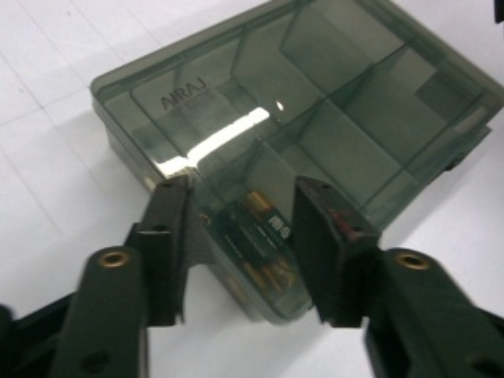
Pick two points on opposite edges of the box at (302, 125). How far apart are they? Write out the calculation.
Actual size ~ 13.7 cm
Edges: (208, 28), (392, 218)
Apparent size = sqrt((392 - 208)**2 + (218 - 28)**2) = 264 px
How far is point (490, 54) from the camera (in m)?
0.29
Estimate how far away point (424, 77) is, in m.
0.23
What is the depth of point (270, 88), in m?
0.23
